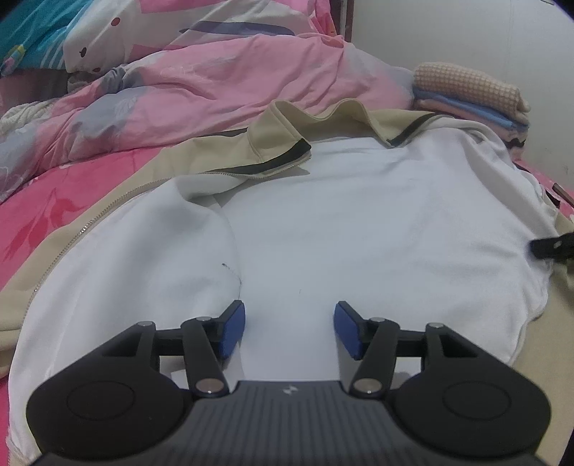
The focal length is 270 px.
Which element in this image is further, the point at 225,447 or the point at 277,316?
the point at 277,316

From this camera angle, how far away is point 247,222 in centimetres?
22.9

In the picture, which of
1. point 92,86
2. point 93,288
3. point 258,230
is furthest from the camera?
point 92,86

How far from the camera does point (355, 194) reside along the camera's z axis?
27.3 cm

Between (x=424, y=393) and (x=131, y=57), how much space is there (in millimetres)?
715

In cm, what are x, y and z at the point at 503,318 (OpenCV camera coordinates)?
(16.4, 5.6, 15.0)

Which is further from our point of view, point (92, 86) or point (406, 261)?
point (92, 86)

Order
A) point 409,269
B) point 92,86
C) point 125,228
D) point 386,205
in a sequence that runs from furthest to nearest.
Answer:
point 92,86
point 386,205
point 409,269
point 125,228

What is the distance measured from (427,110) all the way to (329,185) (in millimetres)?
517

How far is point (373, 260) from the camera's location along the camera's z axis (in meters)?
0.198

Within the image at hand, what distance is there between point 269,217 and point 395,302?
12.8cm

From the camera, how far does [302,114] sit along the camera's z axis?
0.353 m

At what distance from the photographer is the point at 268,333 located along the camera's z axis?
0.149m

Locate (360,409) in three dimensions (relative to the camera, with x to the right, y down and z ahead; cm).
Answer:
(1.7, 3.9, 5.3)

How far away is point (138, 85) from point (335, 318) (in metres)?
0.578

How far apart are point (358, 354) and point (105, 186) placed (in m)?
0.360

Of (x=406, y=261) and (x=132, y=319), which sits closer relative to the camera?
(x=132, y=319)

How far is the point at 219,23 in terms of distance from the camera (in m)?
0.436

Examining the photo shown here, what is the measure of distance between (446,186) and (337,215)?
0.176 metres

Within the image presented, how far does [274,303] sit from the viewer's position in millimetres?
167

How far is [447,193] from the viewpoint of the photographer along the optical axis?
28.5 centimetres

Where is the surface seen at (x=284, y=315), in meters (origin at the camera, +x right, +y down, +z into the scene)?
(-0.003, 0.043, 0.159)

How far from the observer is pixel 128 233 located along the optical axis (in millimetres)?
139
